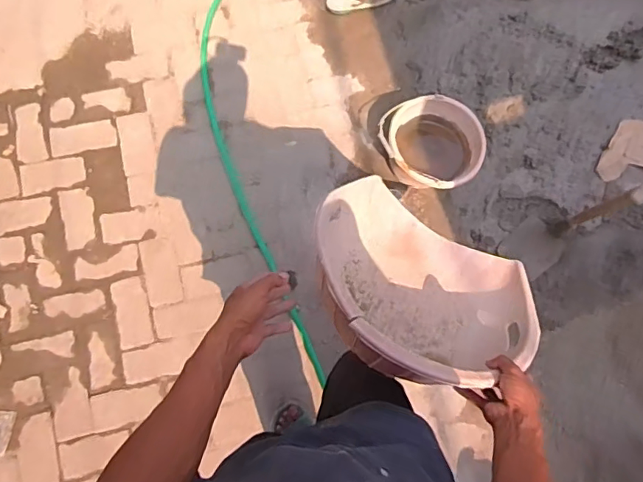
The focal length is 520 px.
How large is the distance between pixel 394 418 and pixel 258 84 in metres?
1.320

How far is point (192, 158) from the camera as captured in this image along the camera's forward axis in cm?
170.2

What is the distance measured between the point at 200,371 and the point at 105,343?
1110 millimetres

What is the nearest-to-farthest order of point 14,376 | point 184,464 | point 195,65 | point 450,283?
point 184,464 → point 450,283 → point 14,376 → point 195,65

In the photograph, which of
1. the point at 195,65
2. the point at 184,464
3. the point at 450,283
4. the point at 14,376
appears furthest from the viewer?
the point at 195,65

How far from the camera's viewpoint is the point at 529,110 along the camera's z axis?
5.975 feet

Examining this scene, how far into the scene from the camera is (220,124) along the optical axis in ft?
5.656

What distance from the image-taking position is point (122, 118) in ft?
5.722

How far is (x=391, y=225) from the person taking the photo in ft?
3.445

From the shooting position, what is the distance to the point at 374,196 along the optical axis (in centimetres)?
104.0

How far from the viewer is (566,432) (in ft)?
5.091

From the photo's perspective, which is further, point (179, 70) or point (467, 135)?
point (179, 70)

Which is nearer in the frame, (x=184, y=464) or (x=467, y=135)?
(x=184, y=464)

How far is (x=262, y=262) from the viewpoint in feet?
5.361

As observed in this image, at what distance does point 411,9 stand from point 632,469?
5.503 ft

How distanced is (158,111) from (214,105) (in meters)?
0.186

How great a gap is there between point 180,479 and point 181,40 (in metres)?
1.629

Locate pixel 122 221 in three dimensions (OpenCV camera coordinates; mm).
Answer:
(-632, -62, 1661)

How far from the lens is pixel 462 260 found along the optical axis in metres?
1.057

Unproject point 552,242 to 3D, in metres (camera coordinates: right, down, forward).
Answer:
(0.808, 0.006, 1.777)

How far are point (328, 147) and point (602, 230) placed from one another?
1028 mm

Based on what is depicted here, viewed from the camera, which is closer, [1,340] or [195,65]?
[1,340]

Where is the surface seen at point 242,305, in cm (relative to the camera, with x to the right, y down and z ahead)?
(-9.9, 8.1, 65.5)
